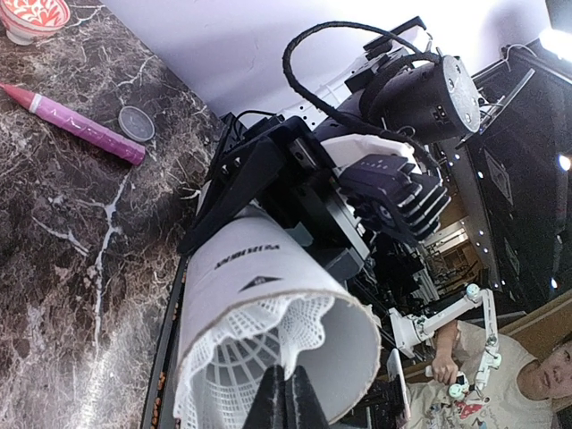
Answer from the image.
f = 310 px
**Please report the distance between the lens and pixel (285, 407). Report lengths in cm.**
approximately 7 centimetres

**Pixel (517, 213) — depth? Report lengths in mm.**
approximately 3773 millimetres

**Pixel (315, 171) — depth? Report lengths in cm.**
approximately 19 centimetres

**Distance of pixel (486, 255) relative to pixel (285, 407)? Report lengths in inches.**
approximately 231 inches

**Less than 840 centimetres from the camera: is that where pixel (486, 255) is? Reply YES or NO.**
YES

